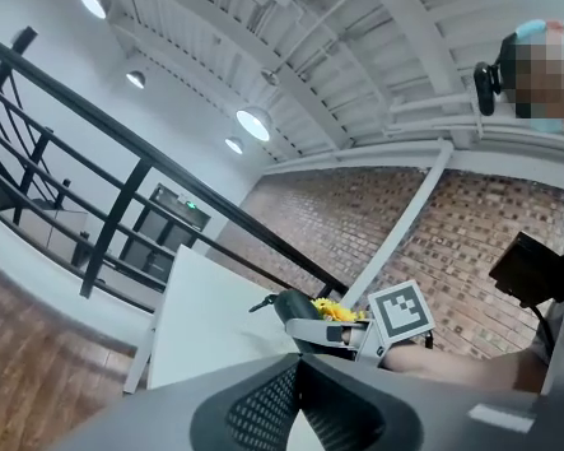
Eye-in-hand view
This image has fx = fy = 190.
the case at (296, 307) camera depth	0.27 metres
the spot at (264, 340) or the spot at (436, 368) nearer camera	the spot at (436, 368)
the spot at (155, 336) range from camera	0.22 metres
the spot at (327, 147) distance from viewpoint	3.74 metres
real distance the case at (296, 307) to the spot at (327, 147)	3.97 metres
